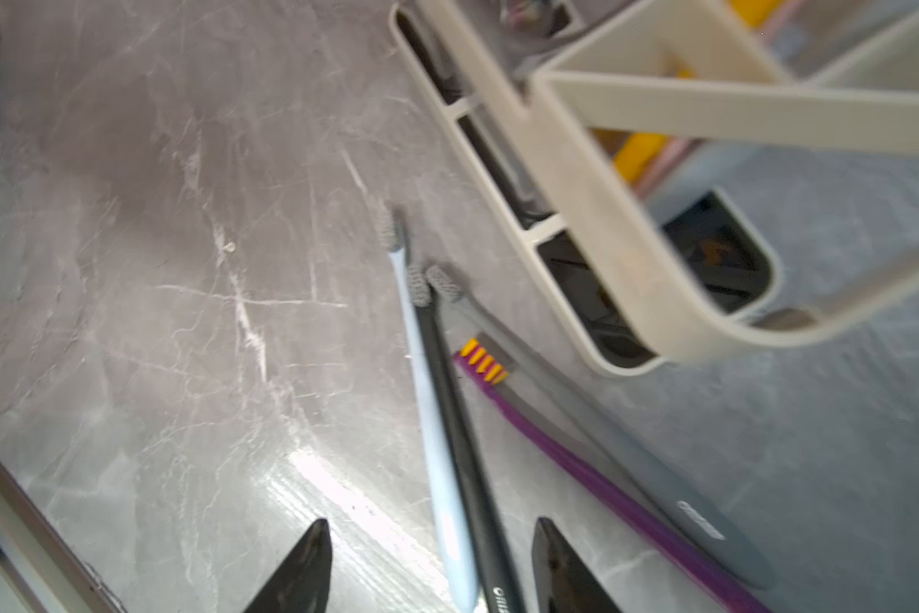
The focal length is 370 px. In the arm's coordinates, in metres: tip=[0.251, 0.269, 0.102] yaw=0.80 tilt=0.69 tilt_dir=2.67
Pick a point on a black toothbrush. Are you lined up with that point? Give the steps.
Black toothbrush: at (465, 461)
Going straight down, the gripper lands at: (477, 477)
Gap right in the picture ≈ -0.006 m
Gap up in the picture ≈ 0.006 m
Picture right, in the arm's axes = (cos(yaw), sin(yaw)) = (cos(0.80), sin(0.80)) = (0.697, 0.717)
Picture up, in the arm's axes = (-sin(yaw), cos(yaw)) = (-0.717, 0.697)
Move = gap right × picture right + gap up × picture up = -0.006 × (0.697, 0.717) + 0.006 × (-0.717, 0.697) = (-0.008, 0.000) m
New position = tip + move = (0.251, 0.269) + (-0.008, 0.000) = (0.243, 0.269) m
Length of the move = √((-0.008)² + 0.000²) = 0.008 m
Lined up (within 0.02 m)? 0.008 < 0.02, so yes
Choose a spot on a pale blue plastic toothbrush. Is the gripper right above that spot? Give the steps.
Pale blue plastic toothbrush: at (430, 415)
Going straight down, the gripper lands at: (477, 477)
Gap right in the picture ≈ -0.024 m
Gap up in the picture ≈ 0.026 m
Picture right, in the arm's axes = (cos(yaw), sin(yaw)) = (cos(0.80), sin(0.80)) = (0.697, 0.717)
Picture up, in the arm's axes = (-sin(yaw), cos(yaw)) = (-0.717, 0.697)
Move = gap right × picture right + gap up × picture up = -0.024 × (0.697, 0.717) + 0.026 × (-0.717, 0.697) = (-0.035, 0.001) m
New position = tip + move = (0.251, 0.269) + (-0.035, 0.001) = (0.216, 0.270) m
Length of the move = √((-0.035)² + 0.001²) = 0.035 m
Lined up (within 0.02 m)? 0.035 ≥ 0.02, so no
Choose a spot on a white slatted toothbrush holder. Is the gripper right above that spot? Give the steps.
White slatted toothbrush holder: at (602, 219)
Going straight down, the gripper lands at: (477, 477)
Gap right in the picture ≈ 0.041 m
Gap up in the picture ≈ 0.069 m
Picture right, in the arm's axes = (cos(yaw), sin(yaw)) = (cos(0.80), sin(0.80)) = (0.697, 0.717)
Picture up, in the arm's axes = (-sin(yaw), cos(yaw)) = (-0.717, 0.697)
Move = gap right × picture right + gap up × picture up = 0.041 × (0.697, 0.717) + 0.069 × (-0.717, 0.697) = (-0.021, 0.077) m
New position = tip + move = (0.251, 0.269) + (-0.021, 0.077) = (0.230, 0.346) m
Length of the move = √((-0.021)² + 0.077²) = 0.080 m
Lined up (within 0.02 m)? 0.080 ≥ 0.02, so no
